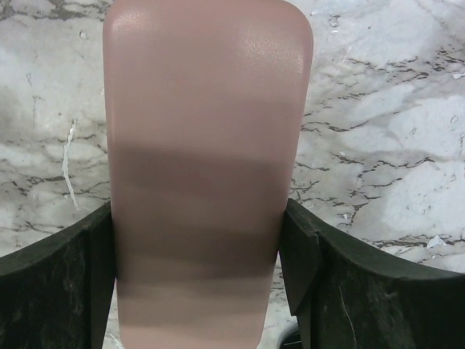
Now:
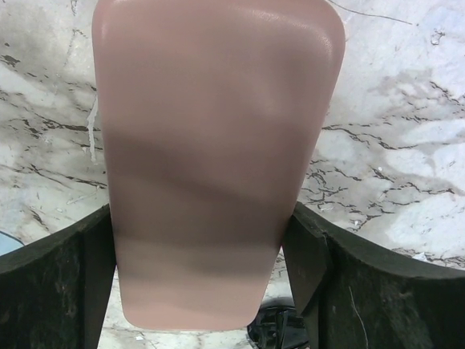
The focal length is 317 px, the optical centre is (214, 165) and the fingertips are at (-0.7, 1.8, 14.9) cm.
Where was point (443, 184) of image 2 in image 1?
[417, 155]
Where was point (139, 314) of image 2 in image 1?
[137, 341]
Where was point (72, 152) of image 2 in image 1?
[56, 201]
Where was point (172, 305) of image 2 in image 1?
[170, 332]
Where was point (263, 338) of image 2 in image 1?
out of view
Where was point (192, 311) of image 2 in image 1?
[192, 337]
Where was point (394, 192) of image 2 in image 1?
[369, 174]
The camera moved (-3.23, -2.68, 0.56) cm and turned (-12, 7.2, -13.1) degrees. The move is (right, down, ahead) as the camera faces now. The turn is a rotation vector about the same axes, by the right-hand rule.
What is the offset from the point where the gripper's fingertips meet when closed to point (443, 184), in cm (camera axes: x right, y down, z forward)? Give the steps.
In image 1: (417, 155)
Lens distortion: small
Corrected for the turn = (417, 155) rotated by (12, -7.2, 13.1) degrees = (372, 131)
Shift in x = 372 − 443 = -71 px
Pixels from centre = 372 − 214 = 158 px
Depth = (focal length × move right − pixels from centre × move ahead) / shift = (317 × (-3.23) − 158 × 0.56) / (-71) = (-1023.91 − 88.48) / (-71) = -1112.39 / (-71) = 15.7 cm
Right of the camera = (x − centre x) × depth / focal length = (443 − 214) × 15.7 / 317 = 11.3 cm
Down from the camera = (y − centre y) × depth / focal length = (184 − 165) × 15.7 / 317 = 0.9 cm
From the fingertips = (right, down, depth) − fingertips = (11.3, 0.9, 15.7) − (-0.7, 1.8, 14.9) = (12.0, -0.9, 0.8) cm
If I closed now, would that point be between the fingertips? no
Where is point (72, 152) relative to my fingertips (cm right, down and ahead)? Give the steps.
In image 1: (56, 201)
Lens distortion: small
Corrected for the turn = (56, 201) rotated by (12, -7.2, 13.1) degrees = (4, 90)
Shift in x = 4 − 72 = -68 px
Pixels from centre = 4 − 214 = -210 px
Depth = (focal length × move right − pixels from centre × move ahead) / shift = (317 × (-3.23) − (-210) × 0.56) / (-68) = (-1023.91 − (-117.6)) / (-68) = -906.31 / (-68) = 13.3 cm
Right of the camera = (x − centre x) × depth / focal length = (72 − 214) × 13.3 / 317 = -6.0 cm
Down from the camera = (y − centre y) × depth / focal length = (152 − 165) × 13.3 / 317 = -0.5 cm
From the fingertips = (right, down, depth) − fingertips = (-6.0, -0.5, 13.3) − (-0.7, 1.8, 14.9) = (-5.3, -2.3, -1.6) cm
If I closed now, would that point be between the fingertips? no
